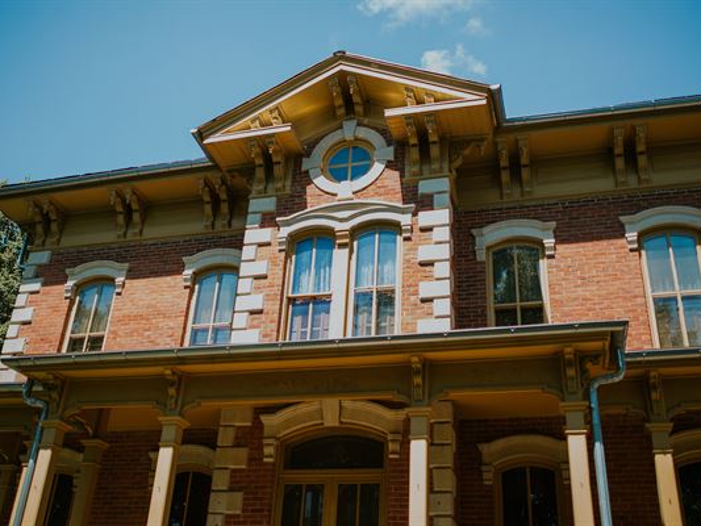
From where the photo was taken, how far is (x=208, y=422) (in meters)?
10.7

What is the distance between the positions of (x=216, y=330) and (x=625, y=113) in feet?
24.8

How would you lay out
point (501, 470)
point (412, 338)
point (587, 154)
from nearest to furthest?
point (412, 338) < point (501, 470) < point (587, 154)

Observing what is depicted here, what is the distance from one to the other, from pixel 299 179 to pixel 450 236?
2.88 m

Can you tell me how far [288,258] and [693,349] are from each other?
5.92 m

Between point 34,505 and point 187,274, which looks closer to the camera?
point 34,505

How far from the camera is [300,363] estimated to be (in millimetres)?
8612

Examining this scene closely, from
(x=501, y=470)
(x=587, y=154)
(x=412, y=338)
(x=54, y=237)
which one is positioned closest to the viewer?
(x=412, y=338)

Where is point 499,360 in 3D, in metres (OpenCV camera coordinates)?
(1.73, 1.14, 8.12)

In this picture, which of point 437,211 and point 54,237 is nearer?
point 437,211

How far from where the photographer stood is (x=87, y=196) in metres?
13.5

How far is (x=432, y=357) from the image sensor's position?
818 cm

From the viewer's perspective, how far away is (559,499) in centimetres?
939

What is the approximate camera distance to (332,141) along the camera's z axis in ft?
39.1

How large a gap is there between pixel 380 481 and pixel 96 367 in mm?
4047

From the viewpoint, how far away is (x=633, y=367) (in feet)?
27.3

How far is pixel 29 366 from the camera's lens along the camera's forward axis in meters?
9.15

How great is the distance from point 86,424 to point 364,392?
4941mm

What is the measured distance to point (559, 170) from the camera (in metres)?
11.6

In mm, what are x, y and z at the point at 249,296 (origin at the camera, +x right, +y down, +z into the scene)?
(-1567, 519, 10836)

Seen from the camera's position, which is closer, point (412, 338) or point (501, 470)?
point (412, 338)

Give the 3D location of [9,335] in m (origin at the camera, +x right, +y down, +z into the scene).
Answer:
(-6.32, 1.35, 13.01)

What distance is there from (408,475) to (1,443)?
694 centimetres
